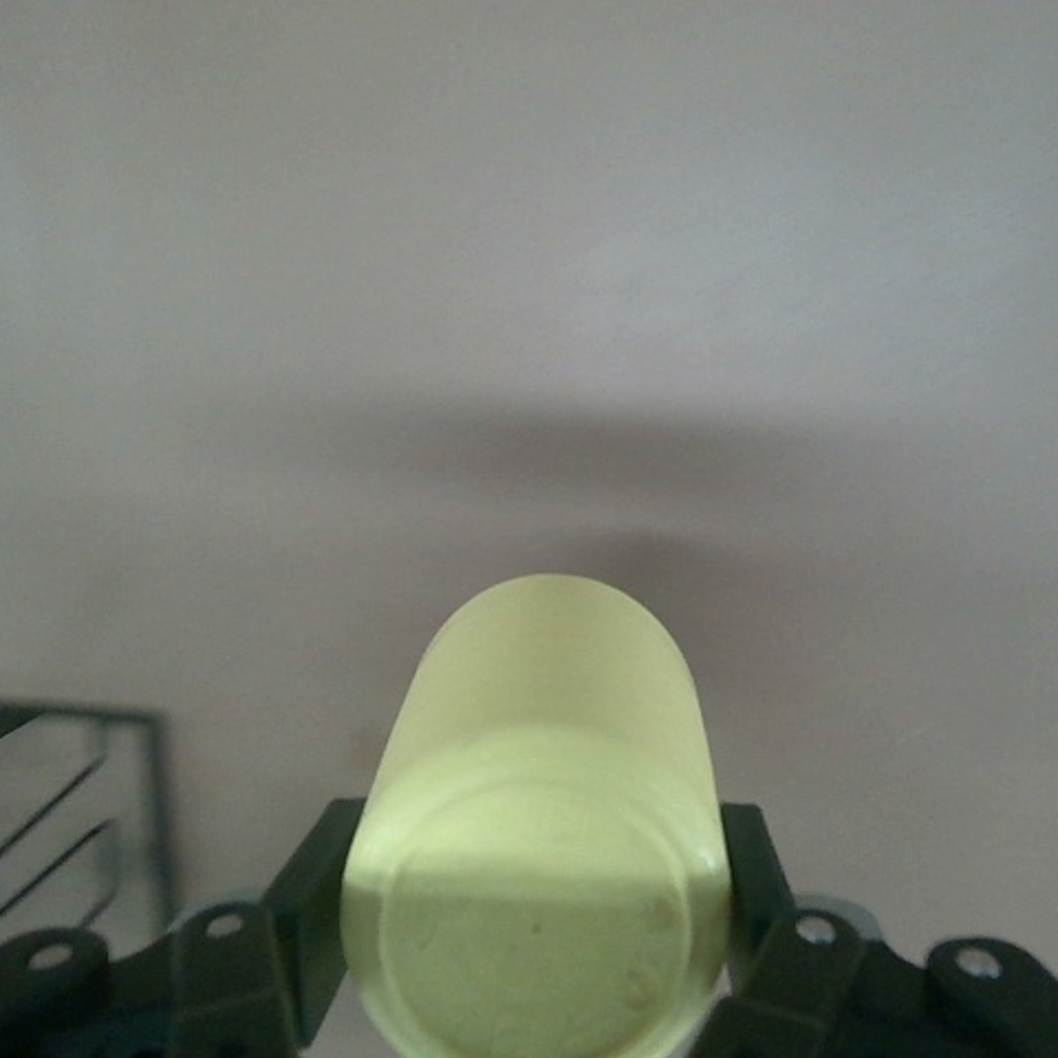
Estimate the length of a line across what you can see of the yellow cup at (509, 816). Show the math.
Actual span ≈ 5.3 cm
Opposite edges: (362, 816), (717, 816)
Apparent span = 717 - 362 = 355 px
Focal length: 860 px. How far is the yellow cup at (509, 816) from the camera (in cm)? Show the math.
Distance from the camera = focal length * actual span / apparent span = 860 * 5.3 / 355 = 12.8 cm
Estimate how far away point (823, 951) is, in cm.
10.8
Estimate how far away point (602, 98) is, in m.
0.329
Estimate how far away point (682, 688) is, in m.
0.178
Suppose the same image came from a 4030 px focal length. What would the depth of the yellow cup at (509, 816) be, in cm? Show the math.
Distance from the camera = focal length * actual span / apparent span = 4030 * 5.3 / 355 = 60.2 cm
